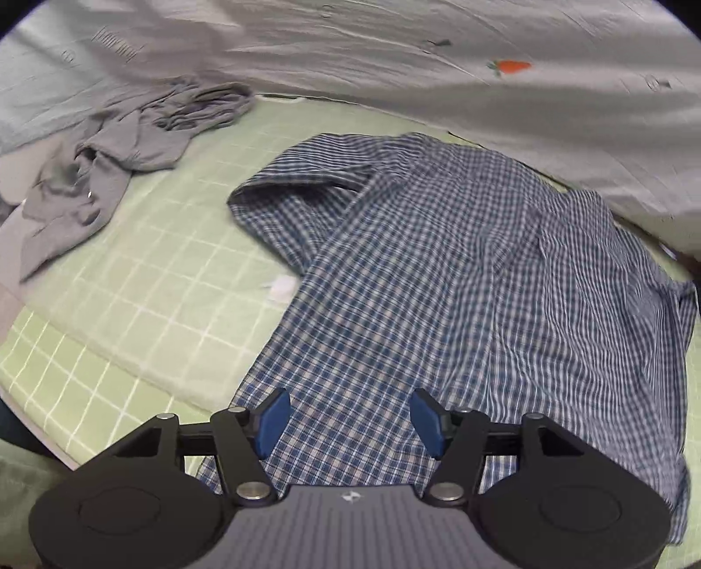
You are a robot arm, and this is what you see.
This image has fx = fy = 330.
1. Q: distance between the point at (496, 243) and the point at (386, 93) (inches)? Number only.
15
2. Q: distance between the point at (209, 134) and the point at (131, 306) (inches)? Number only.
13
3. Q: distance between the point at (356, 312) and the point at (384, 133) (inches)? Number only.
14
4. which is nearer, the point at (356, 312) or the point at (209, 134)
point at (356, 312)
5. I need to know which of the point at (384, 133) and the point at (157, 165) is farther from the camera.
point at (384, 133)
